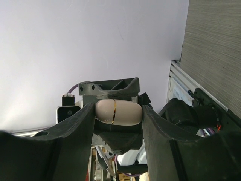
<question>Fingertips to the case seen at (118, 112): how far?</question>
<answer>0.9 inches</answer>
